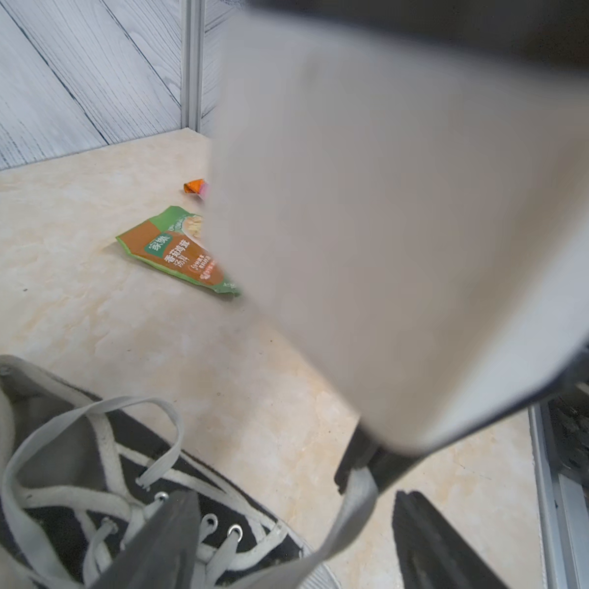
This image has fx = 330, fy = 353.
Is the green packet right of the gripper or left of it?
left

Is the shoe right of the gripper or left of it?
left

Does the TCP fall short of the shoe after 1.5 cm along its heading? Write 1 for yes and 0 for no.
1

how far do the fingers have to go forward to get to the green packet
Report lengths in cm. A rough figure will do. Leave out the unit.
30

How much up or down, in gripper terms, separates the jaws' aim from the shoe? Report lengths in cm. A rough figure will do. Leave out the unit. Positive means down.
5

